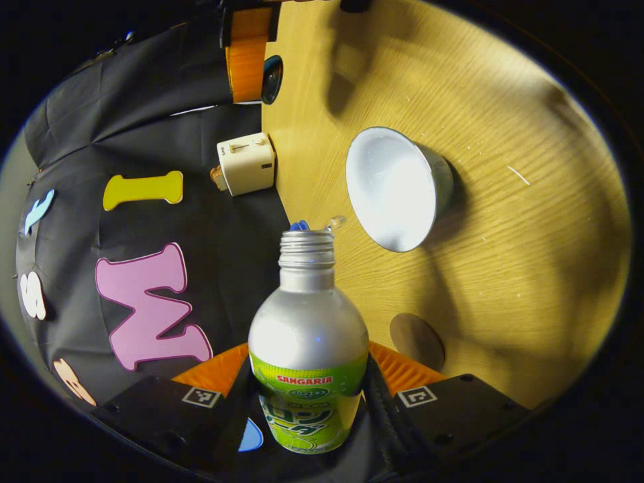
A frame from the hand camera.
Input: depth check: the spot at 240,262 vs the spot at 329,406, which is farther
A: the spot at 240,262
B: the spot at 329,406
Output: A
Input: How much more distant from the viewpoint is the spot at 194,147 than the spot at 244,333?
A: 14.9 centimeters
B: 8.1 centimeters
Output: A
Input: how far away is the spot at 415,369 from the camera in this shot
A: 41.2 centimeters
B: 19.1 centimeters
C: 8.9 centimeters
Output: C
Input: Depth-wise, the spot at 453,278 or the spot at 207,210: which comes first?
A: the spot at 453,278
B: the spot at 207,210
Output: A
